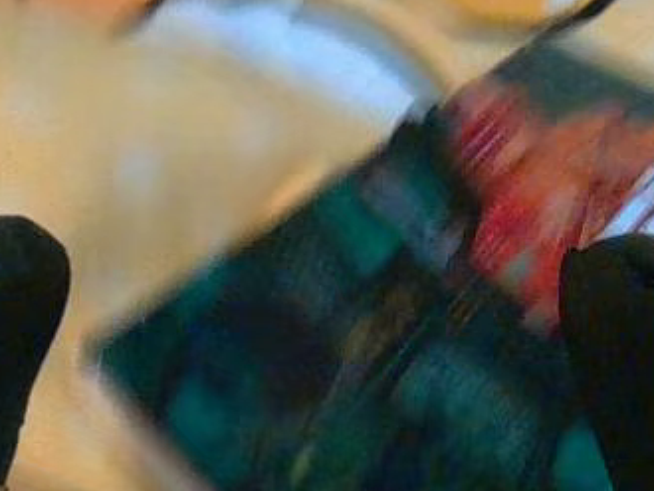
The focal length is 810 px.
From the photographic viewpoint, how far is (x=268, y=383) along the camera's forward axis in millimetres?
178

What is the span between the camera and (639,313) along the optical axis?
0.088 metres

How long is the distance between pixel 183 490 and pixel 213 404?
0.72 inches

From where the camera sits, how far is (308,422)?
17.6 cm

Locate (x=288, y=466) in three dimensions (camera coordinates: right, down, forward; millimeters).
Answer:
(-8, 46, 170)

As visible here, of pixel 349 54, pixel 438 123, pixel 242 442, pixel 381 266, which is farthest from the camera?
pixel 349 54

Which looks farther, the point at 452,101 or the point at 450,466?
the point at 452,101

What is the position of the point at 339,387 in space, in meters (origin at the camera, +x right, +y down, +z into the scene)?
(0.003, 0.031, 0.182)

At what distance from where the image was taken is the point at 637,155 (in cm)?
25.3

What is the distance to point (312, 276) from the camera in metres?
0.198

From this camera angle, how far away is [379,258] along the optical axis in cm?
20.7

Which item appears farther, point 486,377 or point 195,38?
point 195,38

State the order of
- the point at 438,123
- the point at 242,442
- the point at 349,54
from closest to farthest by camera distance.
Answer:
the point at 242,442 < the point at 438,123 < the point at 349,54

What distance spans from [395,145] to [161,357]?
0.337ft

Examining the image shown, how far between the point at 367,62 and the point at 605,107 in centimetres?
8.4

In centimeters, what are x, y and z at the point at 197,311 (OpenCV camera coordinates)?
(-3.0, 1.5, 18.3)

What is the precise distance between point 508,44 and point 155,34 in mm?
135

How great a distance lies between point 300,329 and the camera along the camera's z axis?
18.8 cm

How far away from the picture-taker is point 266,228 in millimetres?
203

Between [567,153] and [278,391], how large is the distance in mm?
124

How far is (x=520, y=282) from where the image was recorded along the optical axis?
0.214 meters
